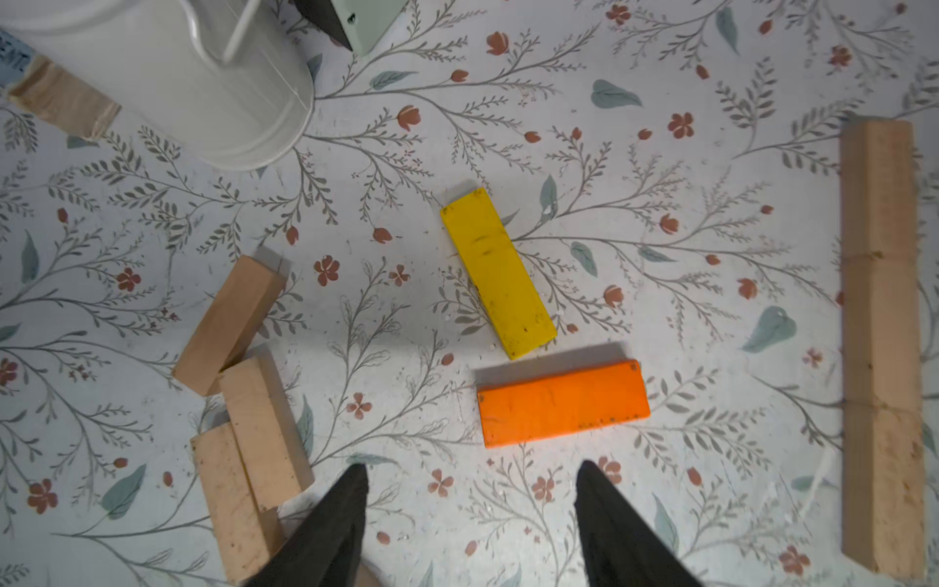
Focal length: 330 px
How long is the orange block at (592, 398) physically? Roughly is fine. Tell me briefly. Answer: 9 cm, roughly.
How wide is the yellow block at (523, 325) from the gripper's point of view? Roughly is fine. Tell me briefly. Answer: Roughly 3 cm.
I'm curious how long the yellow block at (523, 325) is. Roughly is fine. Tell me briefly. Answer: 9 cm or so.
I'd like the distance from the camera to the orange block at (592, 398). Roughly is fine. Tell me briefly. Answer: The orange block at (592, 398) sits about 17 cm away.
